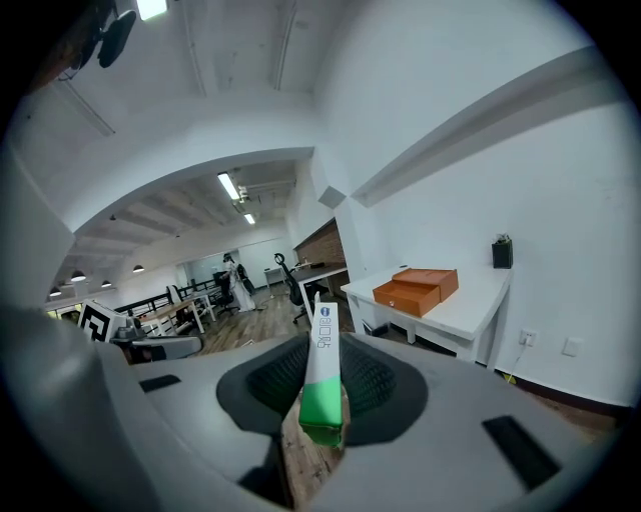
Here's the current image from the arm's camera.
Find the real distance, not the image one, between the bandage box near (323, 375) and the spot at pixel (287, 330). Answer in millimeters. The direct distance between the bandage box near (323, 375) and the spot at pixel (287, 330) works out to 2067 mm.
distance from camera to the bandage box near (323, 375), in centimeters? In camera coordinates, the bandage box near (323, 375) has a depth of 8.2 cm.
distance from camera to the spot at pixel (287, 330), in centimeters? Relative to the camera, the spot at pixel (287, 330) sits at a depth of 188.3 cm.
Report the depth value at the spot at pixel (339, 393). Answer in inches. From where the picture was taken, the spot at pixel (339, 393) is about 2.8 in away.
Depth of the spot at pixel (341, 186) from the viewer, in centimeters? Along the camera's viewing axis, the spot at pixel (341, 186) is 109.2 cm out.
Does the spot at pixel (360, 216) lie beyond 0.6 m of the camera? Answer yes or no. yes
